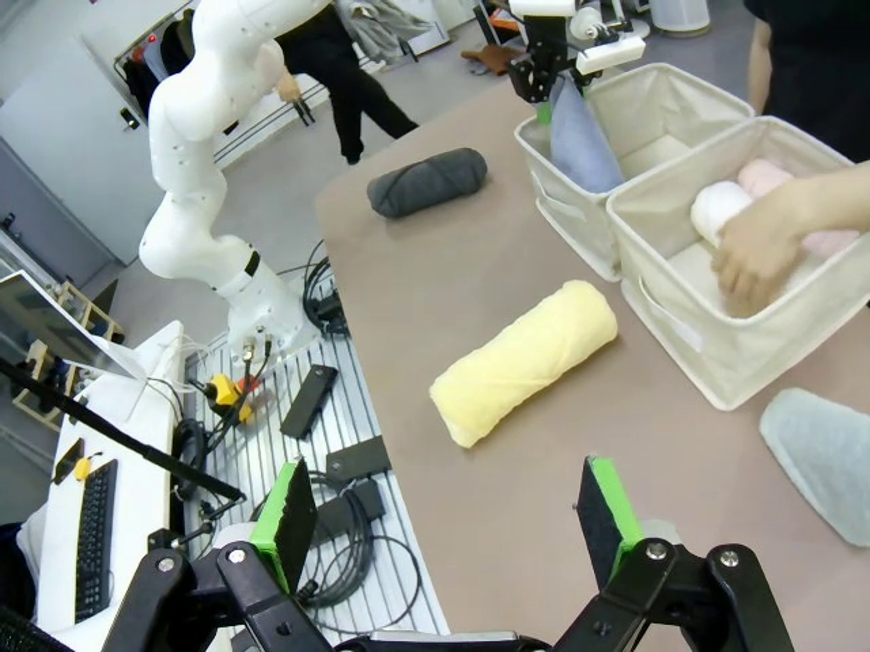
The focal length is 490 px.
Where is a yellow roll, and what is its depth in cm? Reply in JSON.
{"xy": [572, 322], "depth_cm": 51.3}
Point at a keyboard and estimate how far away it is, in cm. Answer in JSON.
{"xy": [98, 503], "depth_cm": 89.7}
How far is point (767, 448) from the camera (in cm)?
40.8
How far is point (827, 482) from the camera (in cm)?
31.8
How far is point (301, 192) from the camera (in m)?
3.079
